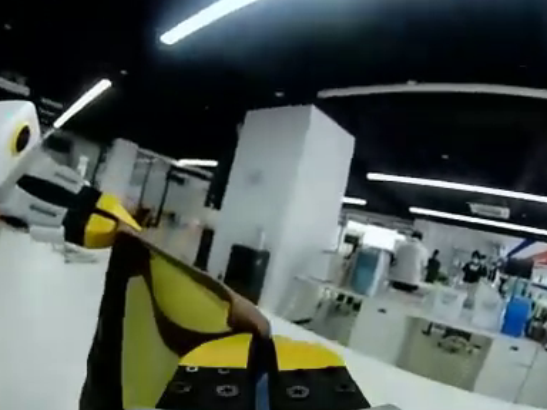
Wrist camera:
Can you tell how far point <339, 187> is from the camera?
12.0 ft

Q: distance between point <93, 91> and point <339, 187>?
13.5 ft

Need the farther of point <257, 39> and point <277, 207> from the camera.
point <277, 207>

Between point <212, 349> and point <93, 91>, how much farther out is the latter?
13.0 ft

If I drew a straight line from point <326, 88> to point <274, 20>, how long would it be?
3.6 ft

